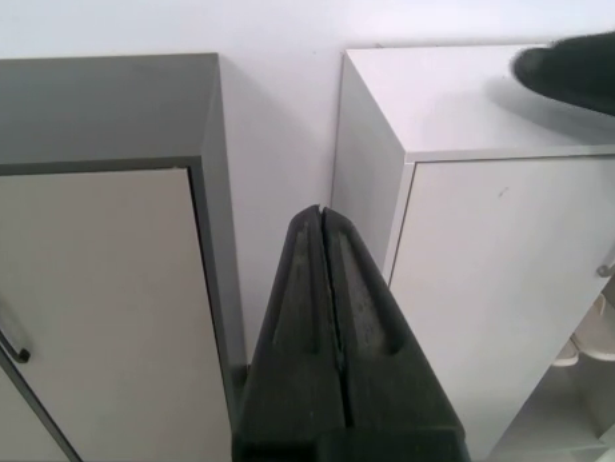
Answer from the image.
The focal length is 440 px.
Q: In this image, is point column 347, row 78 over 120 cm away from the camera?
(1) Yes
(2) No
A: (2)
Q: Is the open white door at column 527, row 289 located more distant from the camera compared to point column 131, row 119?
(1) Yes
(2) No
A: (1)
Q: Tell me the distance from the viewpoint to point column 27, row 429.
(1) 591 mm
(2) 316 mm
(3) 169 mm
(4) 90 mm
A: (1)
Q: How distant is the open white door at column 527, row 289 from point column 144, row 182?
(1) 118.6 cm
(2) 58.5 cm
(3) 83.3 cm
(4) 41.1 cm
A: (4)
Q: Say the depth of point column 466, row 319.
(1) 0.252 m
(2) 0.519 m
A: (2)
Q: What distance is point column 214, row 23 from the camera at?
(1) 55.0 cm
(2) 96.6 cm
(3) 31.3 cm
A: (1)
